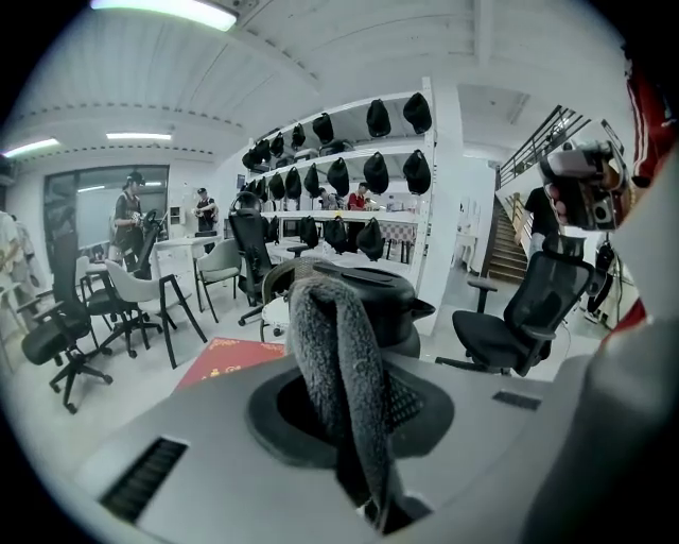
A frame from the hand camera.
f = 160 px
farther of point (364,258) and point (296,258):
point (364,258)
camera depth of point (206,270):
116 centimeters
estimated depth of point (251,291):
118 centimeters
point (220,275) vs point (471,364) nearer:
point (471,364)
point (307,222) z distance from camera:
118 centimeters
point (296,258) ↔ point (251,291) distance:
45 centimeters
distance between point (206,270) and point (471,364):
224 centimeters
